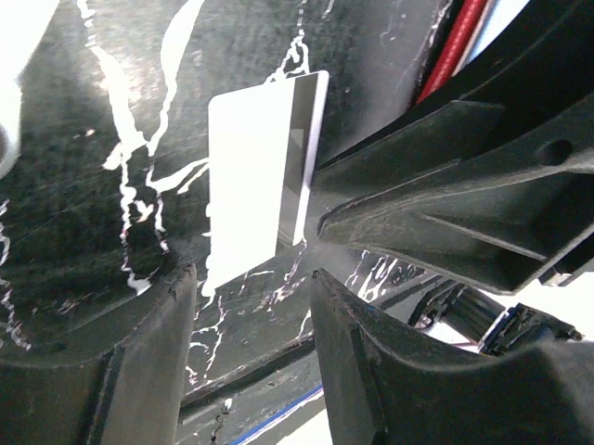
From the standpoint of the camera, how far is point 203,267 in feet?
0.527

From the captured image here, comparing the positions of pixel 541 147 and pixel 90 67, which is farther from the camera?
pixel 541 147

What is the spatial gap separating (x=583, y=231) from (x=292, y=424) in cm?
31.1

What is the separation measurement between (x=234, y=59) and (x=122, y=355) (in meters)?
0.090

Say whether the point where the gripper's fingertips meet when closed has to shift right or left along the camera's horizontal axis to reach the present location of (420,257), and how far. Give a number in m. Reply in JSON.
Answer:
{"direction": "right", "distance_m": 0.067}

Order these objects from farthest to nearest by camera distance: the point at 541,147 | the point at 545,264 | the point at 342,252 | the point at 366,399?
the point at 342,252 → the point at 545,264 → the point at 541,147 → the point at 366,399

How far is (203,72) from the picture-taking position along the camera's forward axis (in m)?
0.114

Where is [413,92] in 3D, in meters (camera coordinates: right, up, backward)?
(0.058, 0.065, -0.207)

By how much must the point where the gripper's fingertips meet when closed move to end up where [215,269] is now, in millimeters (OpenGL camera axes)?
(-17, -1, -19)

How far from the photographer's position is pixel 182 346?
0.121 metres

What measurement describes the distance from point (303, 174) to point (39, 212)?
10.7cm

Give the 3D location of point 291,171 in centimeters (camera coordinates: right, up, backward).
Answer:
(-0.2, 2.1, -16.9)

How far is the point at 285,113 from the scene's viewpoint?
0.486ft

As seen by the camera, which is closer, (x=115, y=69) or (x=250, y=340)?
(x=115, y=69)

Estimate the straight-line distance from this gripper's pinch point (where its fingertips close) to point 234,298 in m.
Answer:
0.046

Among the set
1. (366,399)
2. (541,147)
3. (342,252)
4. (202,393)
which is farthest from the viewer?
(342,252)

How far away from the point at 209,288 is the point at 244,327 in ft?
0.165

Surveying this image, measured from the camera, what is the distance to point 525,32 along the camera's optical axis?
150 mm

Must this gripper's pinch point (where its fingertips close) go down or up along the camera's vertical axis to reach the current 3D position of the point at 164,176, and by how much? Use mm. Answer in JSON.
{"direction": "up", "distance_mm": 34}

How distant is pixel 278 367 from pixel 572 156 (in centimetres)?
22.7

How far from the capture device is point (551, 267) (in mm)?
162

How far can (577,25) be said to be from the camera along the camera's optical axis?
0.141 m

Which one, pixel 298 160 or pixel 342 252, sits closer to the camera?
pixel 298 160

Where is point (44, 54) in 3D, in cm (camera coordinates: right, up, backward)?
(-5.5, 3.7, -8.2)

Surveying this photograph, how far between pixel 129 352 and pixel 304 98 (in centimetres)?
11.2

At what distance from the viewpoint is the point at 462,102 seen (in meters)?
0.156

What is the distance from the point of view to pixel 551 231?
14.9 cm
